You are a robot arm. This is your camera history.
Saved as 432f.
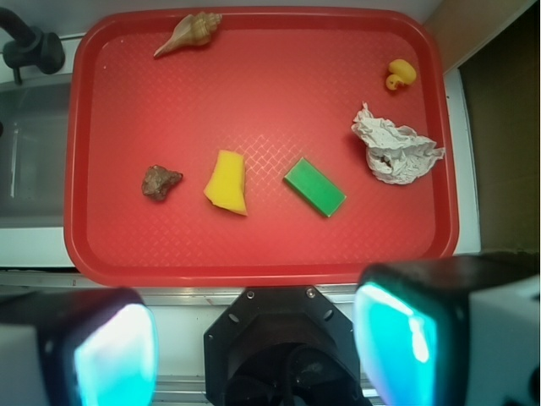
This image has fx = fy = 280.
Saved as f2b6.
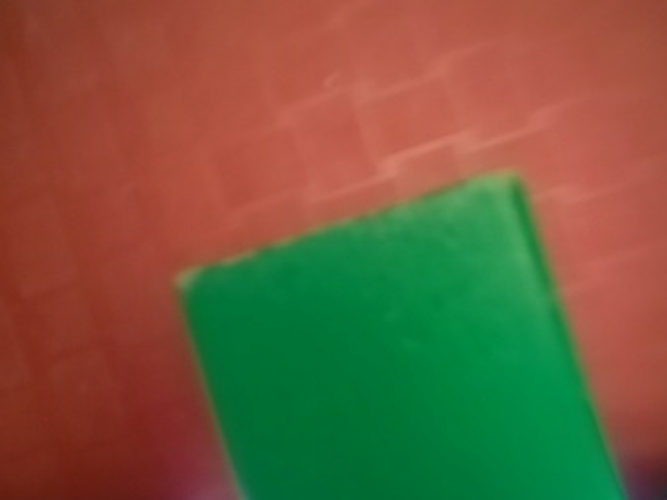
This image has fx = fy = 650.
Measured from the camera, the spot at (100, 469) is 7 cm away.
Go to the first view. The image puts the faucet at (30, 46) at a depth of 27 cm.
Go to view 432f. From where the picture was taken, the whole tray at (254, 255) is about 29 cm away.
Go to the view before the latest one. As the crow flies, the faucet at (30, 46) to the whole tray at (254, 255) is 33 cm.
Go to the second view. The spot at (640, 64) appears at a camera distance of 7 cm.
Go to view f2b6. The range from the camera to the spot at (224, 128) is 8 cm.
